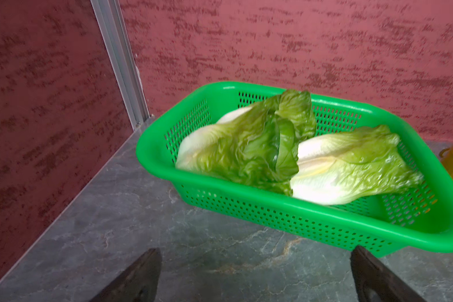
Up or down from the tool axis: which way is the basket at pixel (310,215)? down
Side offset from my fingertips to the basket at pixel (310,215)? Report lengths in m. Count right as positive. +0.051
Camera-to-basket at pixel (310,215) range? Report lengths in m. 0.179
